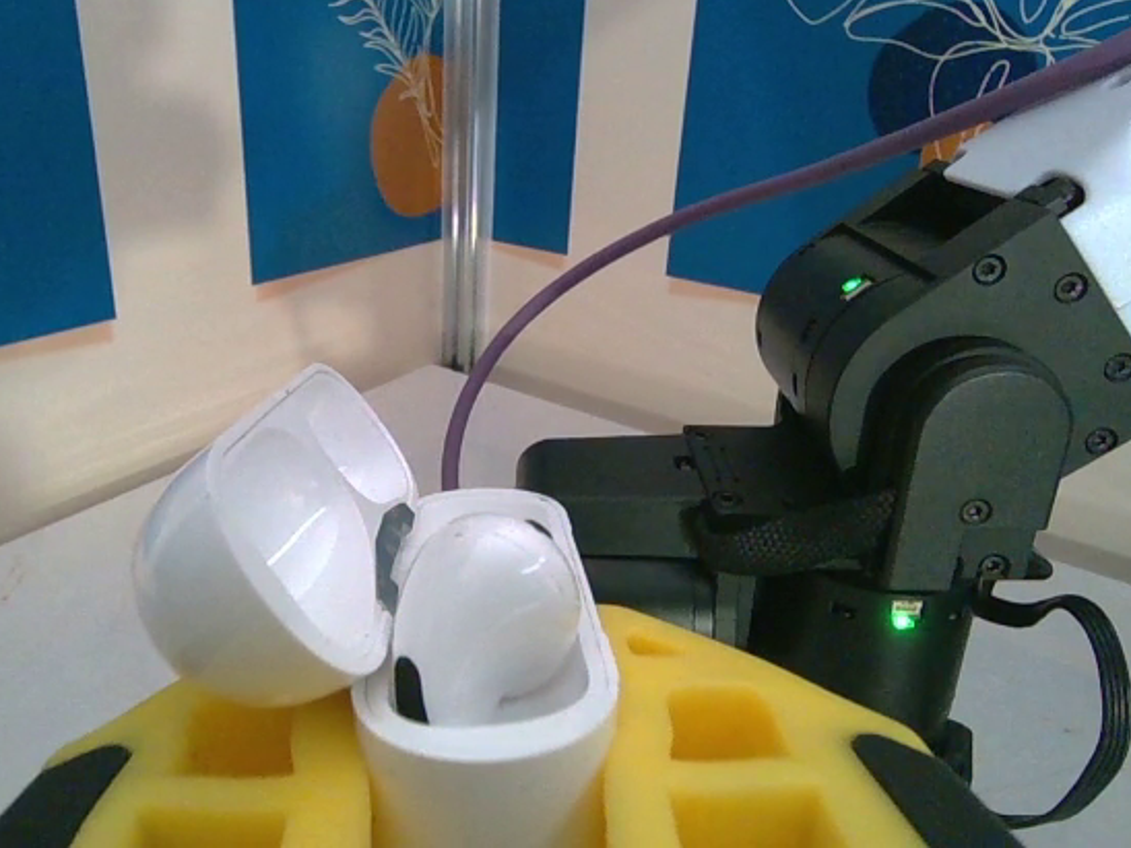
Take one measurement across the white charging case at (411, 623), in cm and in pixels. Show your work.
Real size ≈ 3.8 cm
Edge pixels: (205, 450), (595, 779)
Apparent size = √((595 − 205)² + (779 − 450)²) = 510 px
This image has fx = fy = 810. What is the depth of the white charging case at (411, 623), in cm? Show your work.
Depth = focal length × real size ÷ apparent size = 810 × 3.8 ÷ 510 = 6.0 cm
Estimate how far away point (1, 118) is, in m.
0.52
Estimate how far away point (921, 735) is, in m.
0.21
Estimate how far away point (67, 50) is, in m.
0.54
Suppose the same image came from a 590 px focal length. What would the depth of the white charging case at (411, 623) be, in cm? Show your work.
Depth = focal length × real size ÷ apparent size = 590 × 3.8 ÷ 510 = 4.4 cm
